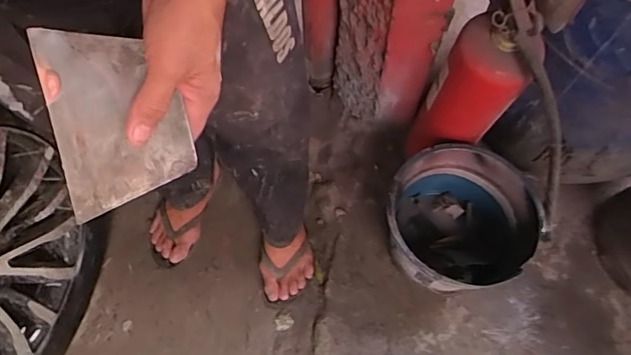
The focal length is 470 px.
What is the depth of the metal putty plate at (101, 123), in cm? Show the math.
Edge pixels: (31, 27), (84, 223)
True span ≈ 15.6 cm
Apparent span = sqrt((84 - 31)^2 + (223 - 27)^2) = 203 px
Depth = focal length * true span / apparent span = 470 * 15.6 / 203 = 36.1 cm
